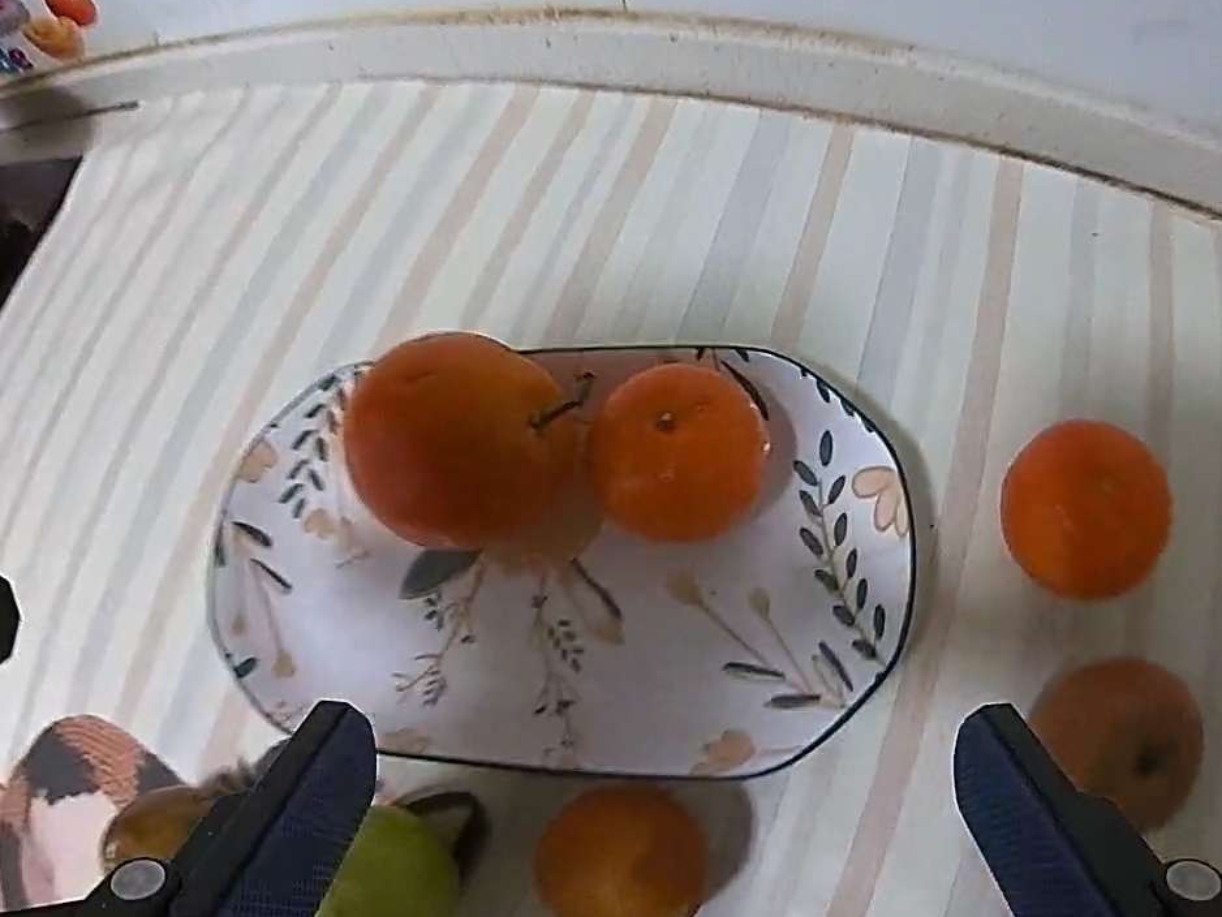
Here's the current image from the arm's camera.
Would denying that the smaller orange located at 675,452 is to the left of the brownish apple be a mistake? -> yes
If you listed the objects in the order a Hebrew reader scans a line, which comes last, the orange-brown fruit located at 619,866 or the brownish apple? -> the orange-brown fruit
Reading the picture as a north-up map, is the smaller orange located at 675,452 further south than the brownish apple? -> no
